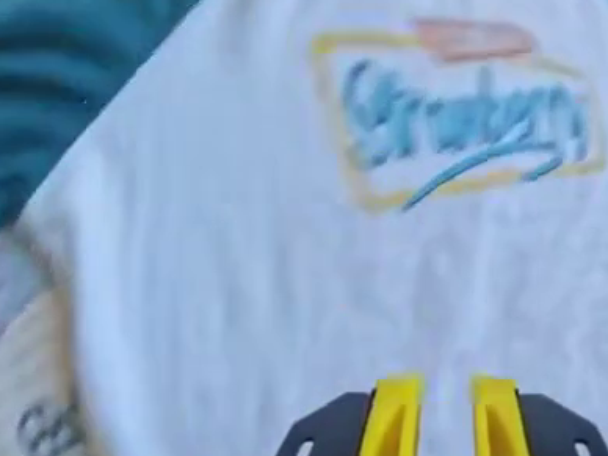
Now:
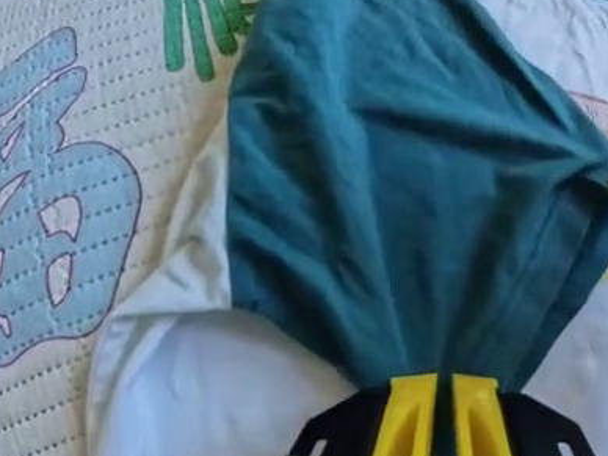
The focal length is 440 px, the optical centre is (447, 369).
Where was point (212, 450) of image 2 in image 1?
[140, 342]
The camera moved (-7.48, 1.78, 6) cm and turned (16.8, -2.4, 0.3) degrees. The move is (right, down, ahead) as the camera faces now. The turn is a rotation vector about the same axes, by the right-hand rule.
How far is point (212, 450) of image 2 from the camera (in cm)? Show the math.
Same point in image 1: (140, 342)
Lens distortion: too large to triangulate
Estimated depth ≈ 16.6 cm
